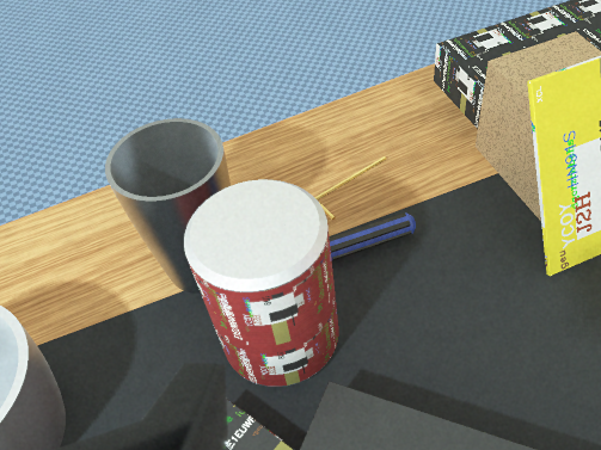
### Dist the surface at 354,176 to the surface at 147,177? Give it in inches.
~6 inches

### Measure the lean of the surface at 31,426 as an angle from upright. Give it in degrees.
~4°

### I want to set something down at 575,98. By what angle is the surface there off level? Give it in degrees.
~64°

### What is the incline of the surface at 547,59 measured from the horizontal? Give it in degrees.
~0°

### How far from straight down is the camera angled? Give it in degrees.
~41°

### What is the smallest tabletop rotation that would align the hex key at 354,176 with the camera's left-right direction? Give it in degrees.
~35°

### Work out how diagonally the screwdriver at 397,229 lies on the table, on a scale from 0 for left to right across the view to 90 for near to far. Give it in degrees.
~19°

